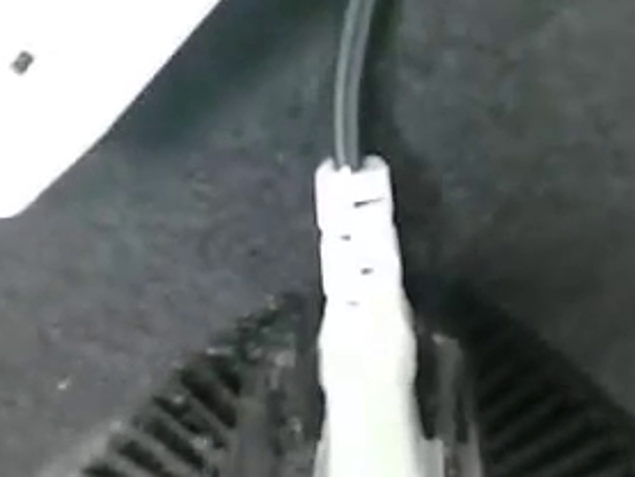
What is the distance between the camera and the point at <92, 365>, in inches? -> 5.2 inches
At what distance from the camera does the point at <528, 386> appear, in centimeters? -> 10.9 centimeters
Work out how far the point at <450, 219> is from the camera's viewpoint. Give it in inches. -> 4.5 inches
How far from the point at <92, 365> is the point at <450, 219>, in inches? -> 2.0 inches
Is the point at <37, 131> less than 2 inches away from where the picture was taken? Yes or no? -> no
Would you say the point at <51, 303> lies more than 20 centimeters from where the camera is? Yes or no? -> no
